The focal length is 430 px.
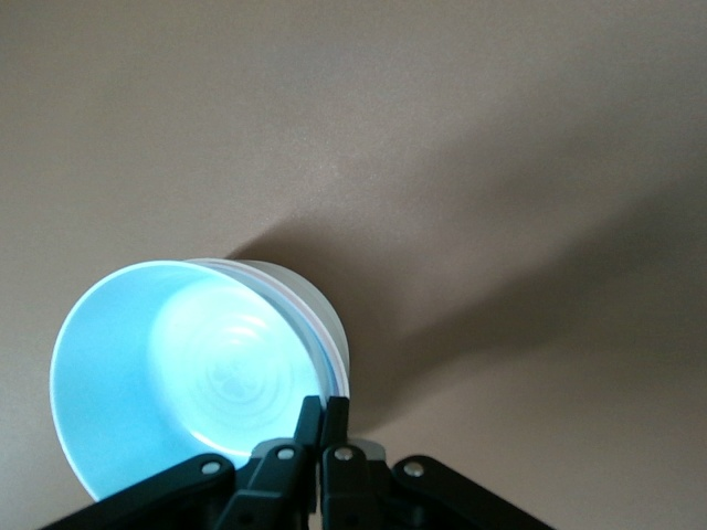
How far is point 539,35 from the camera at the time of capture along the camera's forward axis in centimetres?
17.8

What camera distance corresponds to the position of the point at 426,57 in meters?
0.190

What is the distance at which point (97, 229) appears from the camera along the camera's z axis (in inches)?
9.88

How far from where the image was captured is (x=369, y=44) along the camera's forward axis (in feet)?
0.638

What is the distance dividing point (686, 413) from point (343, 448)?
0.576ft

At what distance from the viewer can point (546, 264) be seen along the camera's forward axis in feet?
0.645

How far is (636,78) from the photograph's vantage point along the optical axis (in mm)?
173

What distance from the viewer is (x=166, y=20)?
215 mm

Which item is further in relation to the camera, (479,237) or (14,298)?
(14,298)

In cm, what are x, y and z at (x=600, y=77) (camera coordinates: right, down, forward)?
(10.1, -7.9, 17.6)

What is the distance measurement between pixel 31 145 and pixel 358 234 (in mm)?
204

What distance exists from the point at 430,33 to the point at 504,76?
0.124ft

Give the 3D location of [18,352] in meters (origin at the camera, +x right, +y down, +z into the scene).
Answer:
(-0.229, 0.058, 0.286)

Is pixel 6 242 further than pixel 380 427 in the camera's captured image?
Yes

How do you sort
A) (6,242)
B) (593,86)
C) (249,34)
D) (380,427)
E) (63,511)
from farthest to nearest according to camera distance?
(63,511), (6,242), (380,427), (249,34), (593,86)

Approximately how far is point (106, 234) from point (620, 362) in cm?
28.3

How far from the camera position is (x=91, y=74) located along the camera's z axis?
231 millimetres

